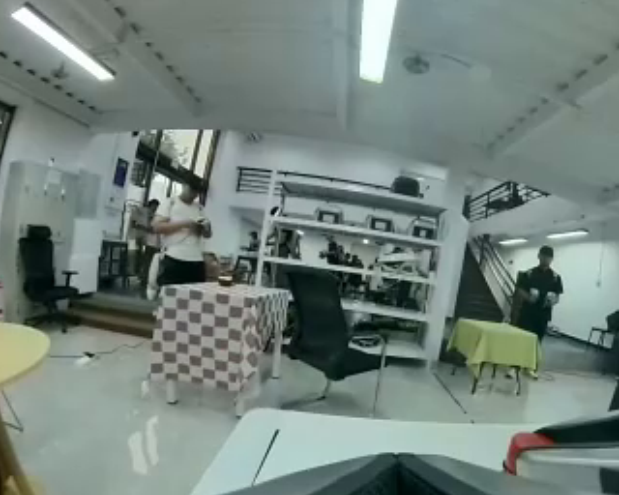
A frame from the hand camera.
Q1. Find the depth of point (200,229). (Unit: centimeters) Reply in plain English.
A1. From the viewpoint of this photo, point (200,229) is 311.9 cm away.

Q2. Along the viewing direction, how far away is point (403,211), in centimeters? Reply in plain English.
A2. Point (403,211) has a depth from the camera of 350.5 cm.

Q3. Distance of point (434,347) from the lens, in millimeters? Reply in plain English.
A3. Seen from the camera, point (434,347) lies at a depth of 3139 mm.

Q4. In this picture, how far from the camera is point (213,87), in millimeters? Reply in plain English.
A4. From where the picture was taken, point (213,87) is about 3518 mm away.

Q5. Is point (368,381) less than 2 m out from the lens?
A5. No.

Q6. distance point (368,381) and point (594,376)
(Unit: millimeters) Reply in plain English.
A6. The distance of point (368,381) from point (594,376) is about 3707 mm.

